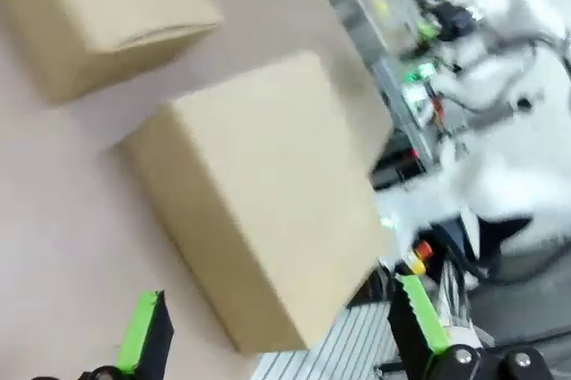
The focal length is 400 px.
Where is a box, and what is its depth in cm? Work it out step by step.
Location: (249, 167)
Opposite edges: (213, 86), (329, 325)
Apparent size = √((329 − 213)² + (325 − 86)²) = 266 px
True size ≈ 24.8 cm
Distance = focal length × true size / apparent size = 400 × 24.8 / 266 = 37.3 cm
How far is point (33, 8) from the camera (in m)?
0.252
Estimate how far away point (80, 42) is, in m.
0.249
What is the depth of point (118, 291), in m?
0.305
